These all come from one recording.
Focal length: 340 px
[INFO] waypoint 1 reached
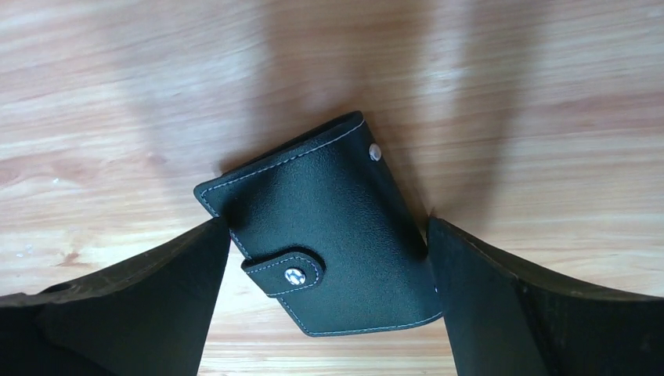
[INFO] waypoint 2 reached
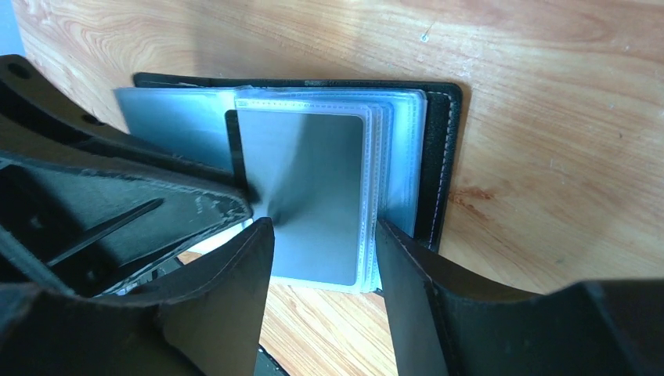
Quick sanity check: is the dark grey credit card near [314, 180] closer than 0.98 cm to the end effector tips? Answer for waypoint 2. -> no
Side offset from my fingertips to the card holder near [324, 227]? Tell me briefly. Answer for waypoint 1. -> Probably 0.4 cm right.
